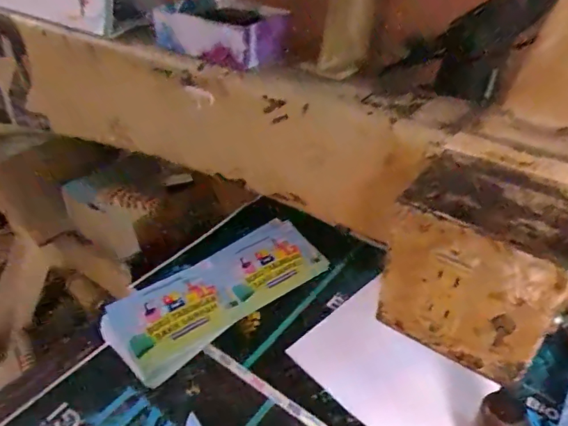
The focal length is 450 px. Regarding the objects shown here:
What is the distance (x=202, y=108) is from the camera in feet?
1.884

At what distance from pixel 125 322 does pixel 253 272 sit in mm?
189

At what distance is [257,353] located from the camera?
1.901 feet

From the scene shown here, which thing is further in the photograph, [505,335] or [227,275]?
[227,275]

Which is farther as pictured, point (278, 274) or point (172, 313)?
point (278, 274)

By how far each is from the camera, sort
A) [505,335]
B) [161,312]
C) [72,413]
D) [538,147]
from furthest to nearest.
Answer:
[161,312] > [72,413] > [538,147] > [505,335]

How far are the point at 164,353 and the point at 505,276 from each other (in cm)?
42.6

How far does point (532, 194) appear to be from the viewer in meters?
0.330

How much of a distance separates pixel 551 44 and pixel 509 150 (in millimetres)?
80

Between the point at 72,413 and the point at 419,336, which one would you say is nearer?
the point at 419,336

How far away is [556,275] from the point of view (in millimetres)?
283

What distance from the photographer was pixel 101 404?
52.9 cm

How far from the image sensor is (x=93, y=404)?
1.739 ft

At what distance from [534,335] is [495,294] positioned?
40mm

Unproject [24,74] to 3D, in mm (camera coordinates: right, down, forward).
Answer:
(-468, -249, 818)

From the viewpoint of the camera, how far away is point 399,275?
1.181 feet

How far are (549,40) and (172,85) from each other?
0.411m

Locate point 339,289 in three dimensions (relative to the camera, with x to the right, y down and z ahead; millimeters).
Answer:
(80, 110, 657)

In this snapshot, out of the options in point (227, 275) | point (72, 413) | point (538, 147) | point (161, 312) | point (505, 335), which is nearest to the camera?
point (505, 335)

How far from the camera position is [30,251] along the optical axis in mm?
1314

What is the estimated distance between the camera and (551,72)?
33.6 centimetres

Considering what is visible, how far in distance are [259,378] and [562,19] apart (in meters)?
0.467

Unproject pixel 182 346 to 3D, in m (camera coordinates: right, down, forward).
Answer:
(-0.130, 0.171, 0.582)
